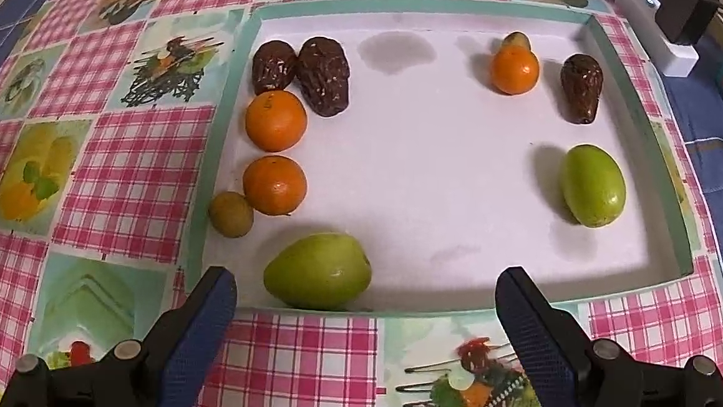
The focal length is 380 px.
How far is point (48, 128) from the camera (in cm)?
27.6
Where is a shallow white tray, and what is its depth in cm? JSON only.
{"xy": [639, 140], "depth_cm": 22.2}
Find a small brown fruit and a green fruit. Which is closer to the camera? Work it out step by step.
Small brown fruit: pixel (231, 214), depth ≈ 20.2 cm
Green fruit: pixel (317, 270), depth ≈ 17.0 cm
Comparison: 17.0 < 20.2
Closer to the camera: green fruit
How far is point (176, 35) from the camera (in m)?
0.324
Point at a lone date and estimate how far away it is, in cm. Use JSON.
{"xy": [581, 95], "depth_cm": 23.5}
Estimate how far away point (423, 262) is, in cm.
20.5
